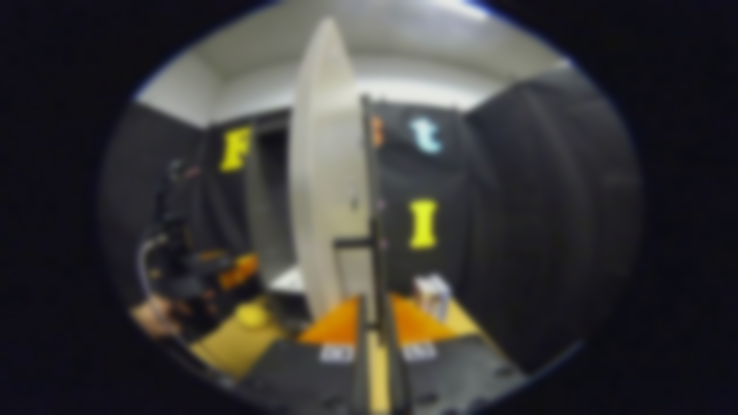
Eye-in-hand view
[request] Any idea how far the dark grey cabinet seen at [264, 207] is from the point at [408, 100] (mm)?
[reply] Roughly 1261 millimetres in a straight line.
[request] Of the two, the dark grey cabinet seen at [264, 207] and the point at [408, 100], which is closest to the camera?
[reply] The dark grey cabinet seen at [264, 207] is closest.
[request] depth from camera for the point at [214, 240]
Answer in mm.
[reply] It's about 813 millimetres away.
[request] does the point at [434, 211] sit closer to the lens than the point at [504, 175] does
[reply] Nope
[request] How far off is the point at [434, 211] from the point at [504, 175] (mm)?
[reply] Somewhere around 495 millimetres.
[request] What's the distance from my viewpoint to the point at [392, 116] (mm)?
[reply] About 1076 millimetres.
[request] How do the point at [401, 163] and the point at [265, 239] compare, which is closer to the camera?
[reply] The point at [265, 239] is closer.
